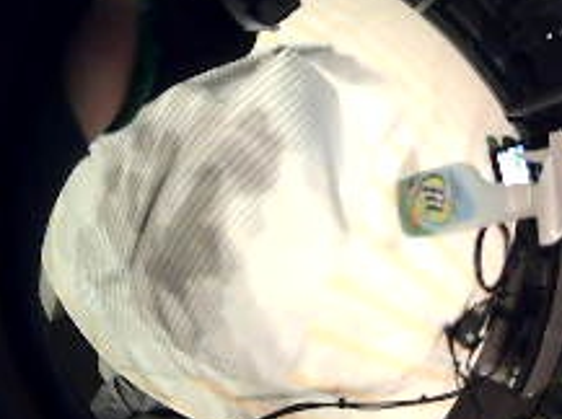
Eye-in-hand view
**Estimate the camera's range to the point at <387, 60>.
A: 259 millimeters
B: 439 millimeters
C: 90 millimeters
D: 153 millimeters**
A

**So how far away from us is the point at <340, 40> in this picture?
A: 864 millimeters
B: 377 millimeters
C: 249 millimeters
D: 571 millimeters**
C

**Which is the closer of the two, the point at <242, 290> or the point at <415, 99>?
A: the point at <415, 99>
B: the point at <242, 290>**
B

